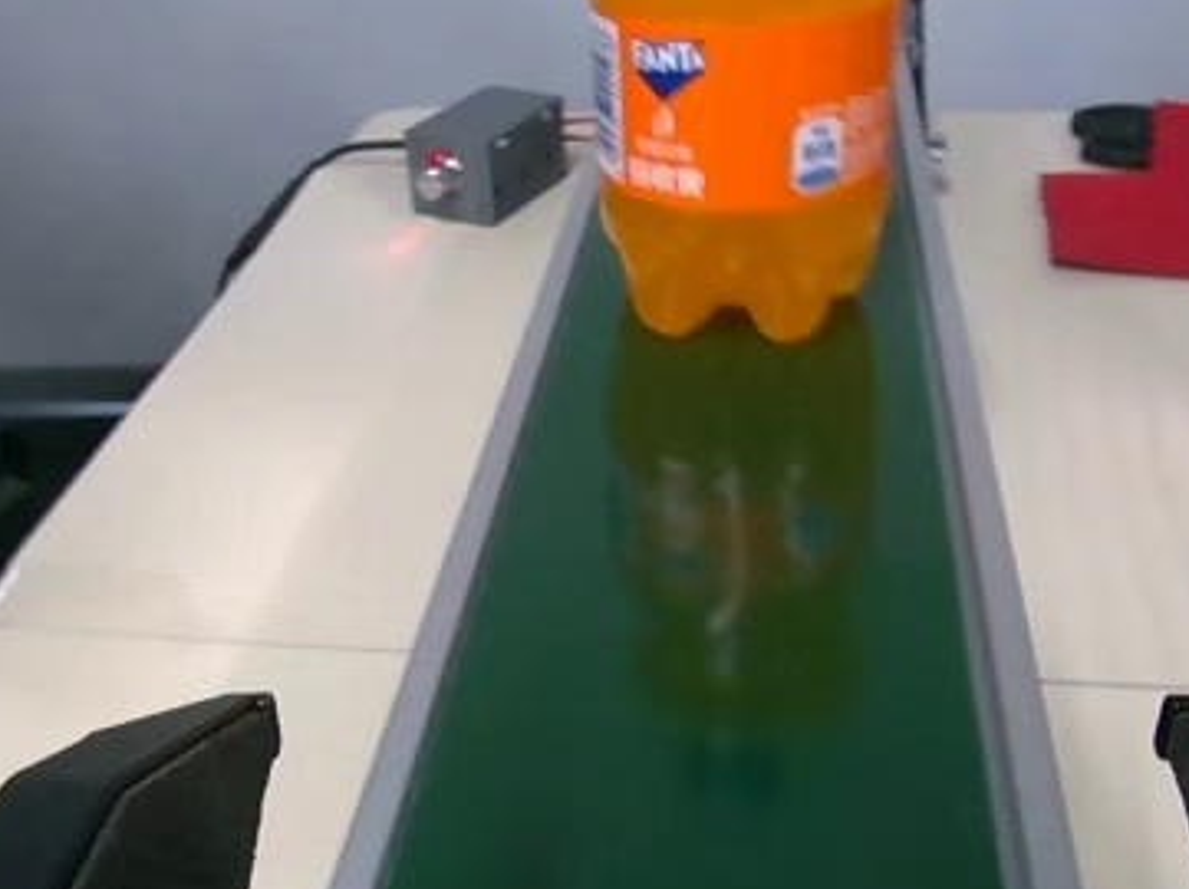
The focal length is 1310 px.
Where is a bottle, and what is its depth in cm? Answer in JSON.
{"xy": [749, 77], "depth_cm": 25.8}
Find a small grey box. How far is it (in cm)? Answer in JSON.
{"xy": [485, 153], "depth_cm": 52.6}
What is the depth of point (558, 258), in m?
0.33
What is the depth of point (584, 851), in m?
0.18
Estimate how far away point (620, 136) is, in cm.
27.9
